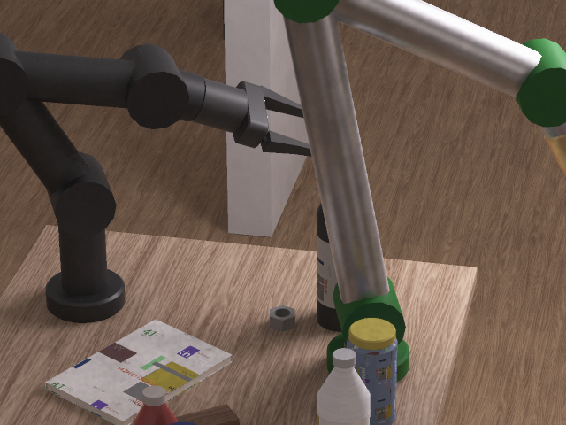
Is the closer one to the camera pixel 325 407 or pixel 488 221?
pixel 325 407

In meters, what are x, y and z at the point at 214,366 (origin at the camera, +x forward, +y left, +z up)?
(3.234, 0.100, -0.224)

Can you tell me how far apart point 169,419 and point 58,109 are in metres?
2.82

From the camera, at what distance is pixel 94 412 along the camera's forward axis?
3.15 metres

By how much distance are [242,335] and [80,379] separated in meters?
0.27

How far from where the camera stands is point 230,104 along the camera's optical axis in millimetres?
3273

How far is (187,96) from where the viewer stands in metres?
3.22

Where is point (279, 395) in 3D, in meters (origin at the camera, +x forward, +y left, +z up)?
(3.188, 0.004, -0.263)

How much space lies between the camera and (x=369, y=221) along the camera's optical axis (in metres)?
3.11

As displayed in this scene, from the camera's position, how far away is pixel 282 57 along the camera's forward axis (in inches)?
195.97

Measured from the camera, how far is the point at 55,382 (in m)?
3.20

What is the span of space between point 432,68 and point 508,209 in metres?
0.80

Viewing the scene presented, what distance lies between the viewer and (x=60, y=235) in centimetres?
334.0

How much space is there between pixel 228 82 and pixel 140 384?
178.0cm

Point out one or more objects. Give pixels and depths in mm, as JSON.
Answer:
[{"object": "bottle", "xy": [343, 393], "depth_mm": 2888}, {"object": "jar", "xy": [377, 366], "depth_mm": 3047}]

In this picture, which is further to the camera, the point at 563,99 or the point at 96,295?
the point at 96,295

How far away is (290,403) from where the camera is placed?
3.17 metres
